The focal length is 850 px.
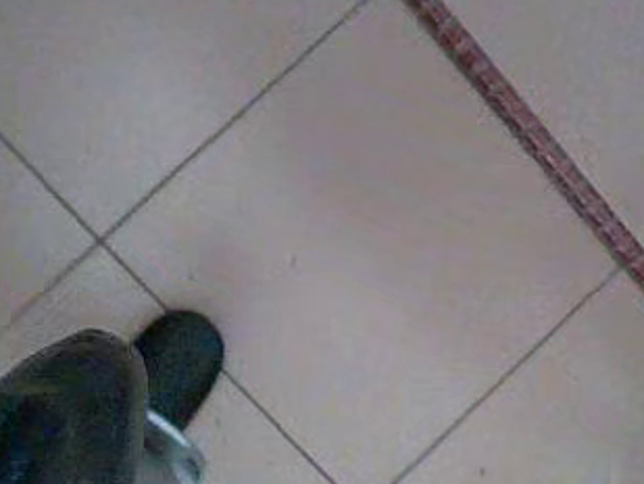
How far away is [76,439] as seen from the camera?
77 millimetres

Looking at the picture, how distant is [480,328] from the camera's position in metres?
0.666

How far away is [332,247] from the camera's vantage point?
0.646 m

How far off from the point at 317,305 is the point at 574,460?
0.252 m

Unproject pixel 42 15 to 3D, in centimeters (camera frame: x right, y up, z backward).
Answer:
(-19.6, 15.8, -61.3)

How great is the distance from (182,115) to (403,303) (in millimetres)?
218

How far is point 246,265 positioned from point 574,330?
0.882 ft

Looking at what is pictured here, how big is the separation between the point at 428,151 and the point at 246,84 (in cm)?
14.5

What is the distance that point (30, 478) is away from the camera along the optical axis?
0.067 metres

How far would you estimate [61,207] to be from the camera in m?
0.620

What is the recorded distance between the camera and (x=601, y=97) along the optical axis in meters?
0.670

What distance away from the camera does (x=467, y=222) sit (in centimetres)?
65.9

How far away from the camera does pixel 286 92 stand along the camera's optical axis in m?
0.635

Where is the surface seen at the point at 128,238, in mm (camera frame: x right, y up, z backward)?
(-142, 1, -627)

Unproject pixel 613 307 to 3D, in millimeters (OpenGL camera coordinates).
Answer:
(238, -54, -680)

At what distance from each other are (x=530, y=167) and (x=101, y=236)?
331mm

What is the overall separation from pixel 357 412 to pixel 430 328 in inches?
3.44

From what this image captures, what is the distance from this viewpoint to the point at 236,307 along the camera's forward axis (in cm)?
64.0
